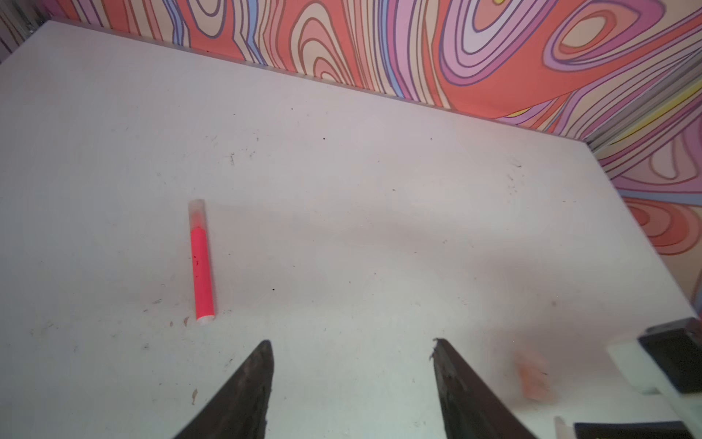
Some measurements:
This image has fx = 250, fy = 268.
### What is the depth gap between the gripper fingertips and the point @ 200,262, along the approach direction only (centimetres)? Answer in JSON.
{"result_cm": 15.7}

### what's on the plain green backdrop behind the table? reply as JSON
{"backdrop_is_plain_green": false, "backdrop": "multicolored swirls, with red, pink, purple and cream"}

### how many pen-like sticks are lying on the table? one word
One

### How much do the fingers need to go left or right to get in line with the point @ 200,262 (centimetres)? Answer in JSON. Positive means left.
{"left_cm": 16.3}

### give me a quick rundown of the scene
A mostly bare white tabletop with some small marks and smudges on it, and a slim stick-like item lying toward the left. Dark gripper fingers poke in at the bottom, with a white and black part at the lower right. Behind the table is a colorful swirly patterned backdrop.

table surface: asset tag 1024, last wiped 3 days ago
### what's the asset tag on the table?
asset tag 1024

